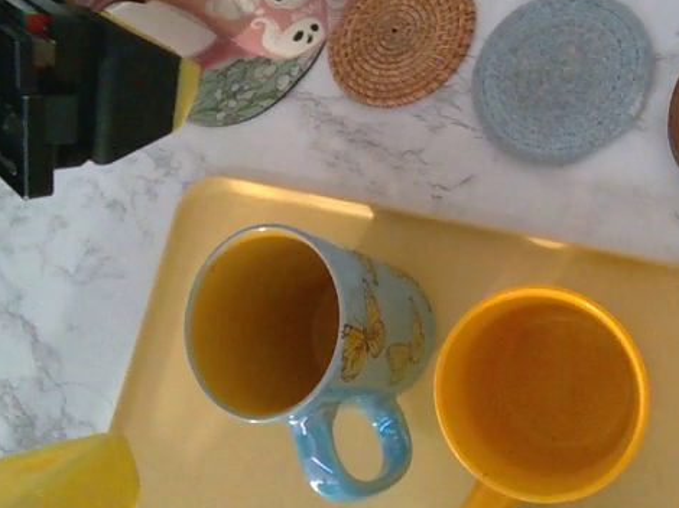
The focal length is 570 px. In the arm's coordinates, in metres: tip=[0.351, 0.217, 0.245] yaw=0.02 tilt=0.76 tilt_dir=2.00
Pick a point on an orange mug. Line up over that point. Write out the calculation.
Orange mug: at (543, 393)
Where the gripper would land: (570, 416)
Gap right in the image ≈ -0.013 m
Gap up in the image ≈ 0.011 m
Image right, in the arm's axes = (cos(yaw), sin(yaw)) = (cos(0.02), sin(0.02)) = (1.000, 0.020)
Image up, in the arm's axes = (-sin(yaw), cos(yaw)) = (-0.020, 1.000)
Move = gap right · image right + gap up · image up = -0.013 · (1.000, 0.020) + 0.011 · (-0.020, 1.000) = (-0.013, 0.011) m
Target = tip + move = (0.351, 0.217) + (-0.013, 0.011) = (0.338, 0.228) m
Distance to move = √((-0.013)² + 0.011²) = 0.017 m
Already lined up (within 0.02 m)? 0.017 < 0.02, so yes
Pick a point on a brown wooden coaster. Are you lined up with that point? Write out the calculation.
Brown wooden coaster: at (402, 36)
Where the gripper would land: (570, 416)
Gap right in the image ≈ -0.093 m
Gap up in the image ≈ 0.244 m
Image right, in the arm's axes = (cos(yaw), sin(yaw)) = (cos(0.02), sin(0.02)) = (1.000, 0.020)
Image up, in the arm's axes = (-sin(yaw), cos(yaw)) = (-0.020, 1.000)
Move = gap right · image right + gap up · image up = -0.093 · (1.000, 0.020) + 0.244 · (-0.020, 1.000) = (-0.098, 0.242) m
Target = tip + move = (0.351, 0.217) + (-0.098, 0.242) = (0.253, 0.459) m
Distance to move = √((-0.098)² + 0.242²) = 0.261 m
Lined up (within 0.02 m)? 0.261 ≥ 0.02, so no
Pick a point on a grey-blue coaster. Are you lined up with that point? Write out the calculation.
Grey-blue coaster: at (562, 69)
Where the gripper would land: (570, 416)
Gap right in the image ≈ 0.009 m
Gap up in the image ≈ 0.196 m
Image right, in the arm's axes = (cos(yaw), sin(yaw)) = (cos(0.02), sin(0.02)) = (1.000, 0.020)
Image up, in the arm's axes = (-sin(yaw), cos(yaw)) = (-0.020, 1.000)
Move = gap right · image right + gap up · image up = 0.009 · (1.000, 0.020) + 0.196 · (-0.020, 1.000) = (0.005, 0.196) m
Target = tip + move = (0.351, 0.217) + (0.005, 0.196) = (0.356, 0.413) m
Distance to move = √(0.005² + 0.196²) = 0.196 m
Lined up (within 0.02 m)? 0.196 ≥ 0.02, so no
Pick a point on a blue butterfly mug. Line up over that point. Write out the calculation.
Blue butterfly mug: at (305, 328)
Where the gripper would land: (570, 416)
Gap right in the image ≈ -0.154 m
Gap up in the image ≈ 0.050 m
Image right, in the arm's axes = (cos(yaw), sin(yaw)) = (cos(0.02), sin(0.02)) = (1.000, 0.020)
Image up, in the arm's axes = (-sin(yaw), cos(yaw)) = (-0.020, 1.000)
Move = gap right · image right + gap up · image up = -0.154 · (1.000, 0.020) + 0.050 · (-0.020, 1.000) = (-0.155, 0.047) m
Target = tip + move = (0.351, 0.217) + (-0.155, 0.047) = (0.196, 0.264) m
Distance to move = √((-0.155)² + 0.047²) = 0.162 m
Already lined up (within 0.02 m)? 0.162 ≥ 0.02, so no
